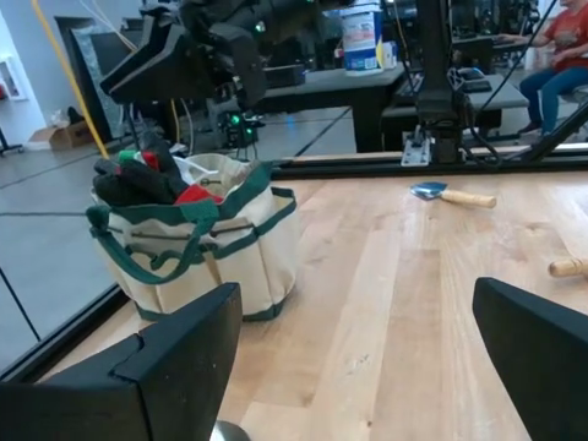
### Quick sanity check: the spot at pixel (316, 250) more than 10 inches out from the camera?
Yes

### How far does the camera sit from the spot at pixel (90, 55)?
Roughly 463.1 centimeters

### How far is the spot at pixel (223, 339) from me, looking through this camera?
Roughly 9.3 centimeters

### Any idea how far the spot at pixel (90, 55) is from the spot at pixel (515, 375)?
Roughly 546.4 centimeters

